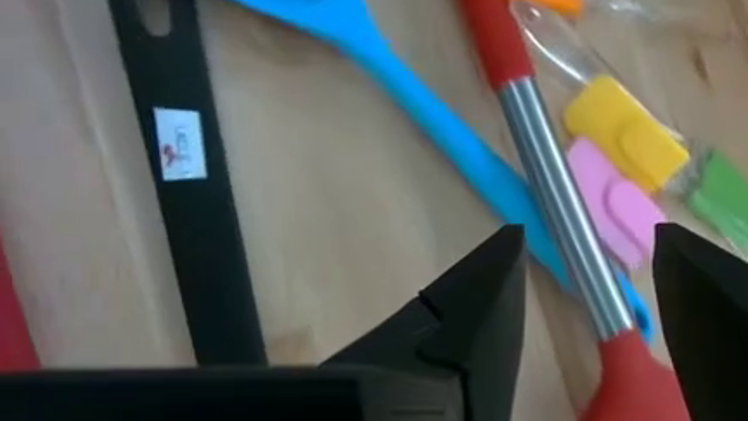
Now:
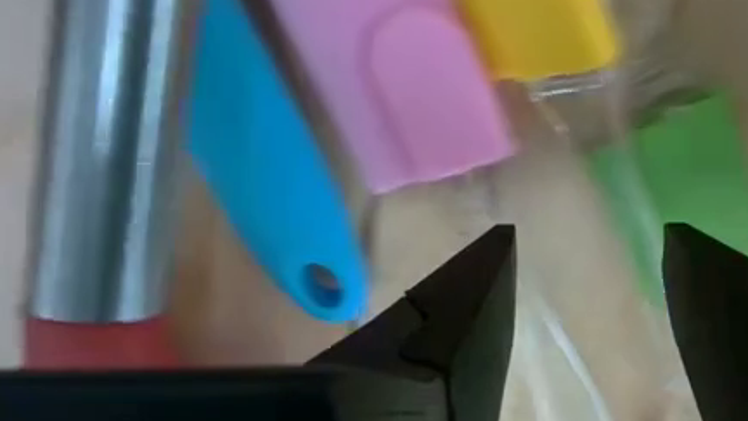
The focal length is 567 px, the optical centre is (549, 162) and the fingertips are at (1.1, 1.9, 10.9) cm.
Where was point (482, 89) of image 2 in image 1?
[646, 200]
